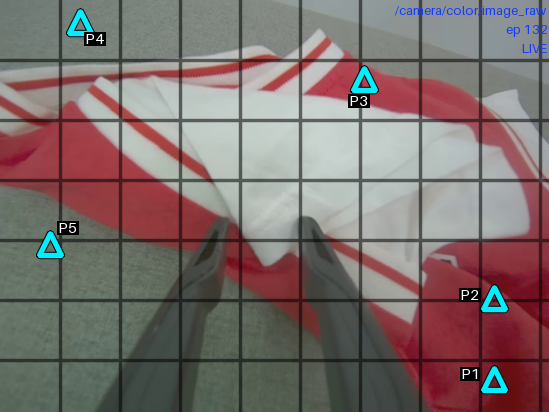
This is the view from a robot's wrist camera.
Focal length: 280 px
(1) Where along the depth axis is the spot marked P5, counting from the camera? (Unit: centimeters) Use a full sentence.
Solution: The distance between the lens and the spot marked P5 is 11.1 cm.
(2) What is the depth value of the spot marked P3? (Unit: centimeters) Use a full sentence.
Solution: The estimated depth of the spot marked P3 from the camera is 14.3 cm.
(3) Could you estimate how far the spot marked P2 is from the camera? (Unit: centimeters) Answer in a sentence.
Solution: The distance between the camera and the spot marked P2 comes out to 10.8 cm.
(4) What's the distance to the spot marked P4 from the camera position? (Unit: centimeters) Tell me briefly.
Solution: The spot marked P4 sits 19.2 cm from the camera.
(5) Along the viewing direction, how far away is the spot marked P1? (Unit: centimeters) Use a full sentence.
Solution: Seen from the camera, the spot marked P1 lies at a depth of 10.2 cm.
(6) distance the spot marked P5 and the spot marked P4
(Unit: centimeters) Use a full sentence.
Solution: Between the spot marked P5 and the spot marked P4, the distance is 17.7 cm.
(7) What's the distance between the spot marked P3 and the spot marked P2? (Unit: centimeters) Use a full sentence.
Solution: Measured point to point, the spot marked P3 and the spot marked P2 are 11.4 cm apart.
